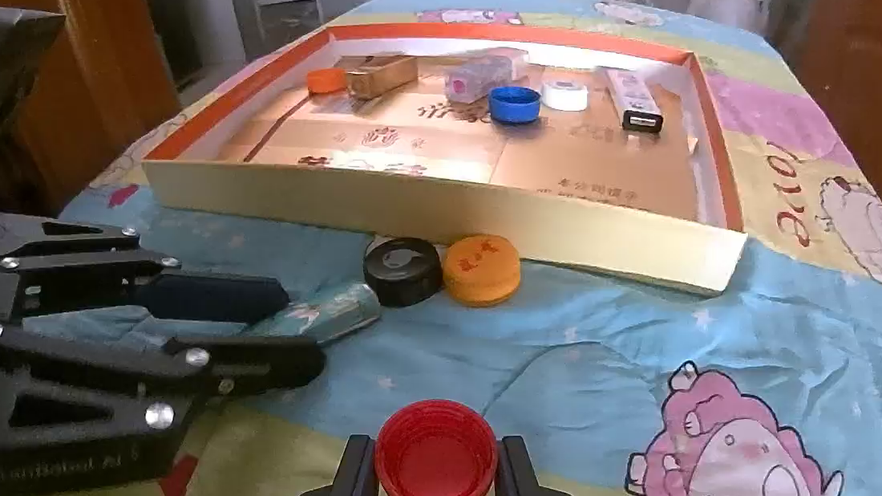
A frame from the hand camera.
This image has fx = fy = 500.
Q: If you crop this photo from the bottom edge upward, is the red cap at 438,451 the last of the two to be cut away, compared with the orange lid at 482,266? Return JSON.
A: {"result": "no"}
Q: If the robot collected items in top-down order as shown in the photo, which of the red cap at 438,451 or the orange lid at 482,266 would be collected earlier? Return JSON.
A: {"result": "the orange lid"}
